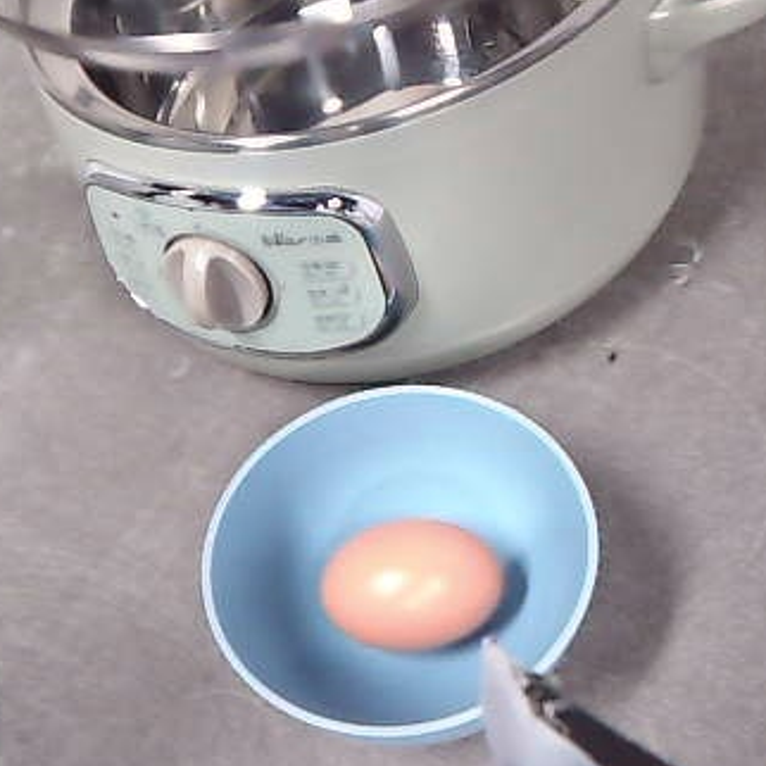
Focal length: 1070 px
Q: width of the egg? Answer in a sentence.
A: A gripper closing on the egg needs an opening of about 2.3 inches.
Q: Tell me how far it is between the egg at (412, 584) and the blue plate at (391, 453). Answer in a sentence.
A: Going straight from the egg at (412, 584) to the blue plate at (391, 453) covers 2.2 inches.
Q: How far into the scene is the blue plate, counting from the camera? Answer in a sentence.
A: The range from the camera to the blue plate is 14.6 inches.
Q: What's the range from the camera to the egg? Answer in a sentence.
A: The egg appears at a camera distance of 13.2 inches.
